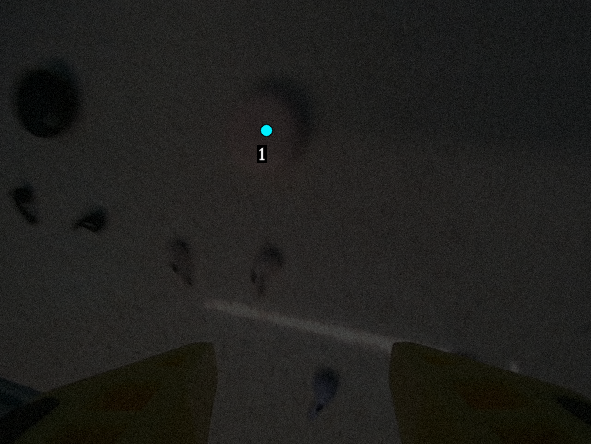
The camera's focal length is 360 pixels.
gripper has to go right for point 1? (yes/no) no
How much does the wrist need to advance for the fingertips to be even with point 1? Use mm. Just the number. 136
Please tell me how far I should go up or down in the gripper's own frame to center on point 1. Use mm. 31 up
